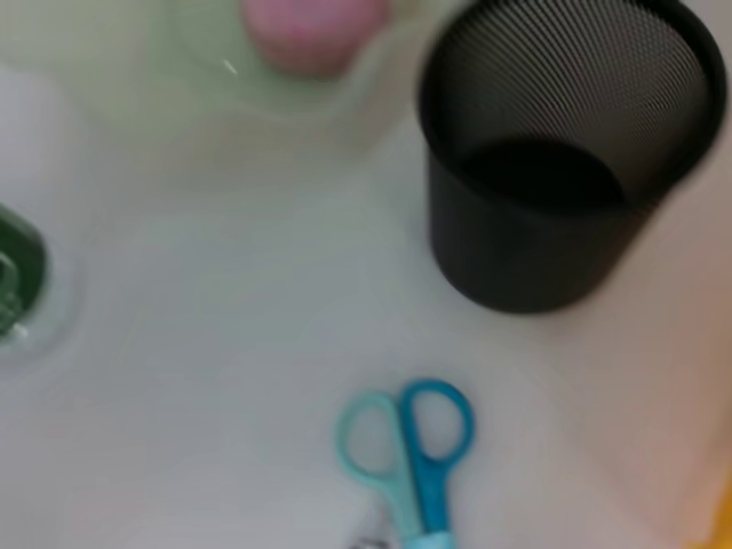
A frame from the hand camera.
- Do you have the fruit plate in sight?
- yes
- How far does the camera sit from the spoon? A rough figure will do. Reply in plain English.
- I can't spot any spoon.
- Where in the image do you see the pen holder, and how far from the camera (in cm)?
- <559, 150>, 29 cm
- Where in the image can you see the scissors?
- <406, 452>
